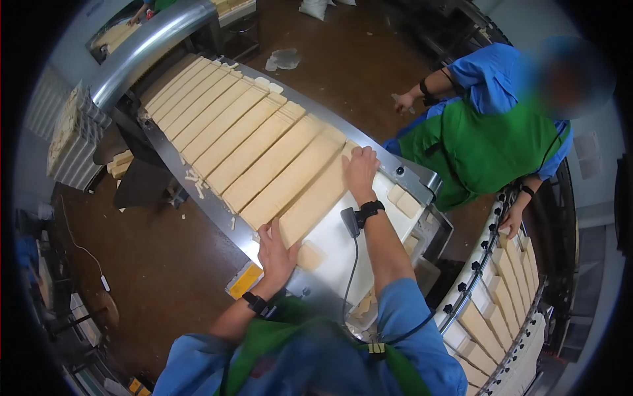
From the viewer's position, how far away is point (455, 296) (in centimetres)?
59.9

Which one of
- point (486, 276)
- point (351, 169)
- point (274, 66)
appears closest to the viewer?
point (351, 169)

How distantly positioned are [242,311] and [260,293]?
0.064 meters

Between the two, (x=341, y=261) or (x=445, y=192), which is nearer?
(x=341, y=261)

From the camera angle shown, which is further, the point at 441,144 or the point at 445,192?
the point at 445,192

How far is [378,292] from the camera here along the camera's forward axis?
0.360 m

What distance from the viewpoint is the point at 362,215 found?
471mm

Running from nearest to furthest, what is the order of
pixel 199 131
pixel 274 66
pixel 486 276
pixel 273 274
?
pixel 273 274
pixel 199 131
pixel 486 276
pixel 274 66

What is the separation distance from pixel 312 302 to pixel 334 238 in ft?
0.654

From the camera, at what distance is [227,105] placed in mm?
607

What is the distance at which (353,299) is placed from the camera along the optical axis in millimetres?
561

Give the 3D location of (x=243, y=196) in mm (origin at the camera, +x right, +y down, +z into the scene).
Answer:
(-224, -23, 541)

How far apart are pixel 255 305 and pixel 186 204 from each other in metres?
1.443

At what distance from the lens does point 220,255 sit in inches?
55.11

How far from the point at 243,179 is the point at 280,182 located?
4.30 inches

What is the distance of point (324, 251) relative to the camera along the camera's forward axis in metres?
0.564

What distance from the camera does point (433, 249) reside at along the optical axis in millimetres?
1594

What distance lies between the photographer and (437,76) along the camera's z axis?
1.909 feet

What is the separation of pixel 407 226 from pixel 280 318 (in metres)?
0.487

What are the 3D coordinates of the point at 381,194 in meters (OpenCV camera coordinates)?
(0.186, -0.033, 0.629)

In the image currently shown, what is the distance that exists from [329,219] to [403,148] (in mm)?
556

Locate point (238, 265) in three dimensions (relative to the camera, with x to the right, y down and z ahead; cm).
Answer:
(-61.0, 43.8, 132.8)
